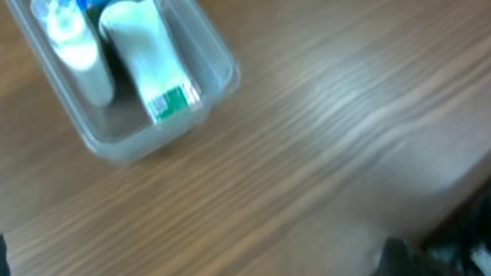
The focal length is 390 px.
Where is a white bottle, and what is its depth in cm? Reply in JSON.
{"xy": [74, 42], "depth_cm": 28.5}
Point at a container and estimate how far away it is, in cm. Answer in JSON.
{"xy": [108, 120], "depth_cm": 38.0}
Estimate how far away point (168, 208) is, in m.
0.359
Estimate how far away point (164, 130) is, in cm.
35.0
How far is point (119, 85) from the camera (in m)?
0.393
